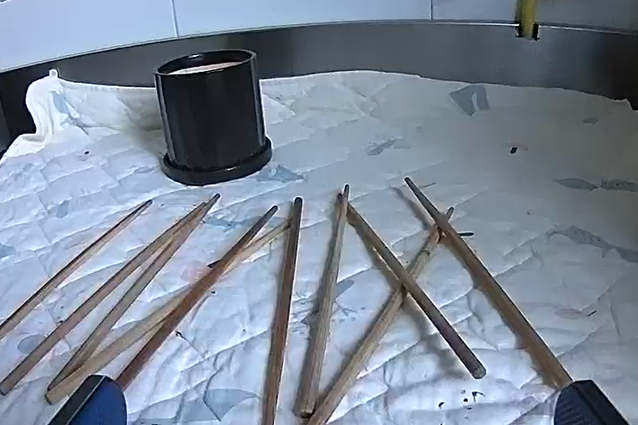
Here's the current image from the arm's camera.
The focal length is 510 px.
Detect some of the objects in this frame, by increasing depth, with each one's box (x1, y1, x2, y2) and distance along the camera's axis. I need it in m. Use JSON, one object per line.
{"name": "wooden chopstick", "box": [405, 177, 571, 388], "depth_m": 0.253}
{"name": "wooden chopstick", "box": [296, 185, 349, 417], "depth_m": 0.279}
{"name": "wooden chopstick", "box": [46, 221, 287, 404], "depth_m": 0.300}
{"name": "black cylindrical pot", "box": [155, 49, 272, 185], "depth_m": 0.457}

